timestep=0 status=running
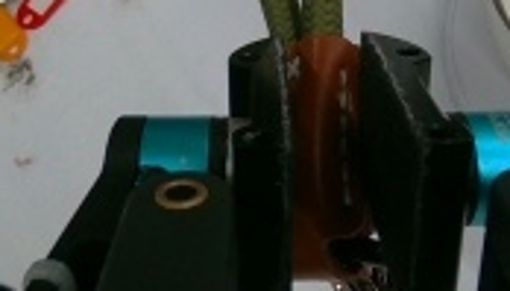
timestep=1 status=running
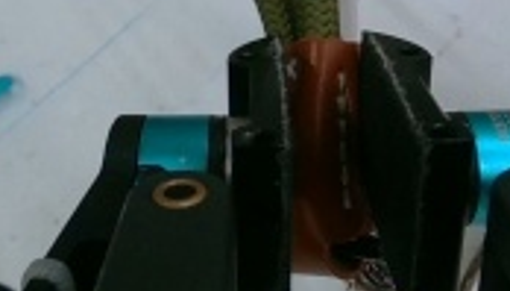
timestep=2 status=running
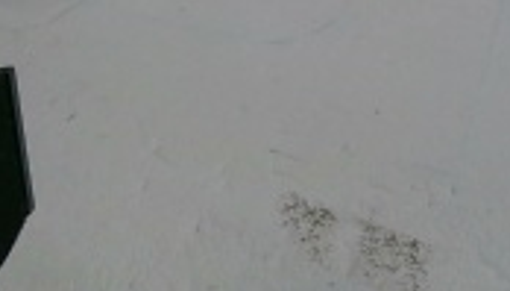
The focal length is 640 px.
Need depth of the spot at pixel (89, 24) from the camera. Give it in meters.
0.31
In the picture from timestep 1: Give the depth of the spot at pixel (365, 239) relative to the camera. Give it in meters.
0.10
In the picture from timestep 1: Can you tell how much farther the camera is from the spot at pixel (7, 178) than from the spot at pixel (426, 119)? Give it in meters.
0.22
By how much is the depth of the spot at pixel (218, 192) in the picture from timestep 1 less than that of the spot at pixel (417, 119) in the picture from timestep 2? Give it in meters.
0.18
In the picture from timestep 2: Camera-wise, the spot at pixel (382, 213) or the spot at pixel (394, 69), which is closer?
spot at pixel (382, 213)
